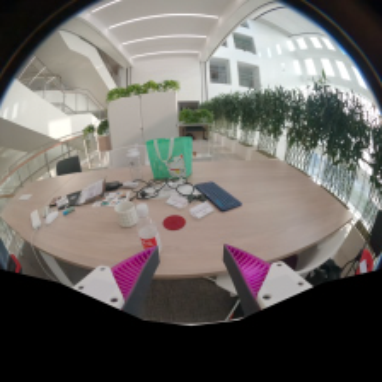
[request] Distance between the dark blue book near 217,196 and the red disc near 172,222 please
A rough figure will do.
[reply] 25 cm or so.
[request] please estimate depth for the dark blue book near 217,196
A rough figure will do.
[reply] Roughly 69 cm from the viewpoint.
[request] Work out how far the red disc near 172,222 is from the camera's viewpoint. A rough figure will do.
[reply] Approximately 55 cm.
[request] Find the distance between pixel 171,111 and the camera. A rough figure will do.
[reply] Around 243 cm.
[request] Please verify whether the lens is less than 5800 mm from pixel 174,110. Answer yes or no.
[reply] yes
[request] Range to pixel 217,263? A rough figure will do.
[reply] Somewhere near 38 cm.
